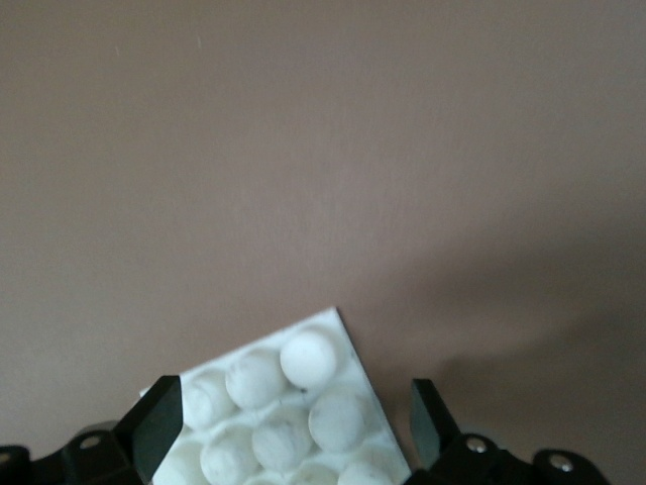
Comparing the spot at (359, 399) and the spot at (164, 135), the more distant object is the spot at (164, 135).
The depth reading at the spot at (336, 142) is 19.7 centimetres.
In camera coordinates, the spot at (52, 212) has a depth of 25.6 centimetres.
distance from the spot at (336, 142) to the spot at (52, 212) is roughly 19.7 centimetres
